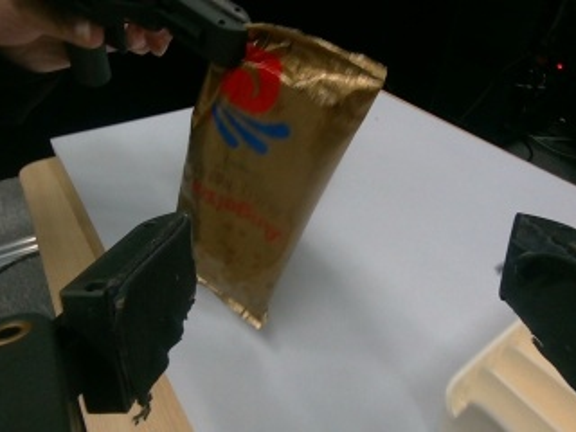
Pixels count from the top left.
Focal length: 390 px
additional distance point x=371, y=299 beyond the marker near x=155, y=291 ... no marker in this image
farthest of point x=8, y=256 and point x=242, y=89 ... point x=8, y=256
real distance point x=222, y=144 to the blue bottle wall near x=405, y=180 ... not found
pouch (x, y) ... x=276, y=170
